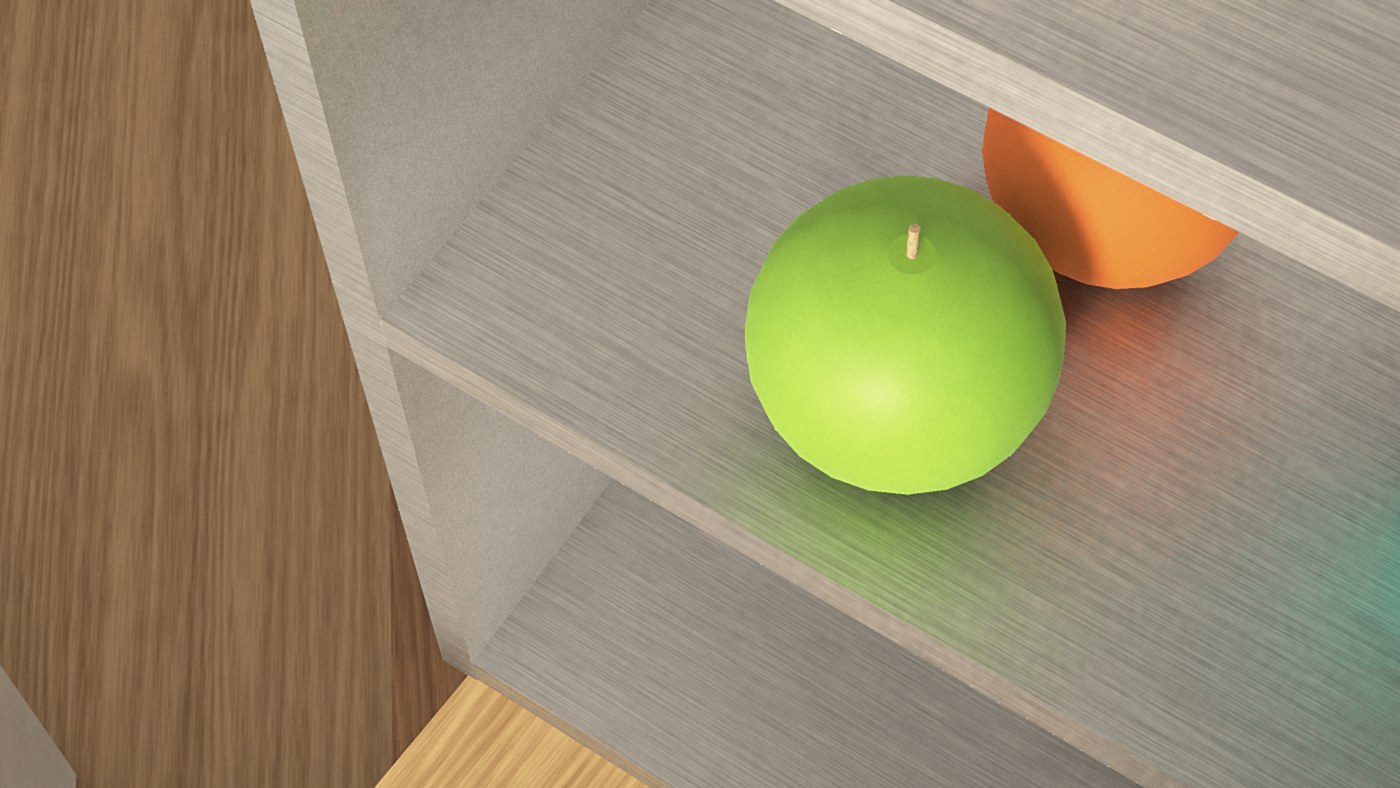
1. Which of point column 451, row 543 and point column 942, row 415 is the camera farther from?
Point column 451, row 543 is the more distant one.
2. Give the depth of point column 1217, row 780 relative to the camera.
About 0.54 m.
3. Say which is nearer to the lens: point column 453, row 769 or point column 873, row 139.
It's point column 873, row 139.
